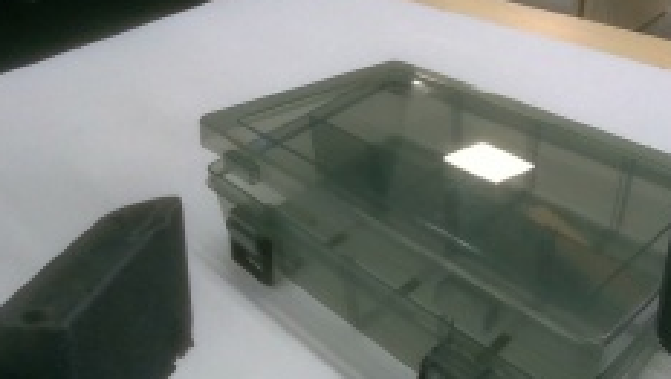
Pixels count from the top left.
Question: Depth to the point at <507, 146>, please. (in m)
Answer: About 0.321m

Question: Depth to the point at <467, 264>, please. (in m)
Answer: About 0.284m

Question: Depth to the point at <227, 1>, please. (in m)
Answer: About 0.593m

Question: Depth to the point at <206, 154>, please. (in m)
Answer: About 0.386m

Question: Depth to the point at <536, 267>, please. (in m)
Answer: About 0.253m

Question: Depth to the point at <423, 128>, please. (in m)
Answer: About 0.364m

